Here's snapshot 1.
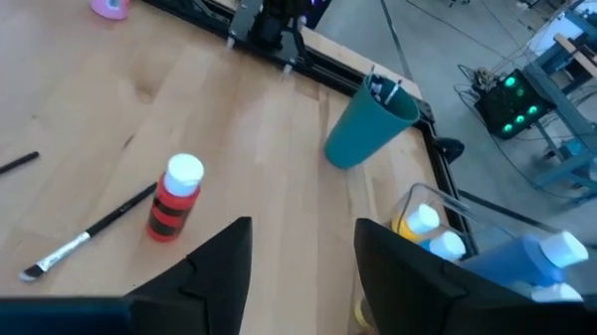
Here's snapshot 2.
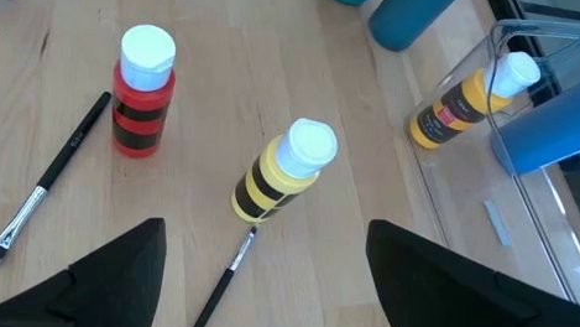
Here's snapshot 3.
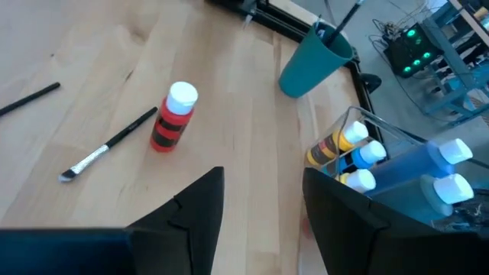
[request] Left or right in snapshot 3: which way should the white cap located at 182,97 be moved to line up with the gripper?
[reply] right
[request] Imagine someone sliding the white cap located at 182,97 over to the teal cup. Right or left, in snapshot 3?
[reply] right
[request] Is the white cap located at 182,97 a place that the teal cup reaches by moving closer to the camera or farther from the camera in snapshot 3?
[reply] closer
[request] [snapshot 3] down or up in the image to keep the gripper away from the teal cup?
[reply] down
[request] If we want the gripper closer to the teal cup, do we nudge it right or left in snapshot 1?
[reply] right
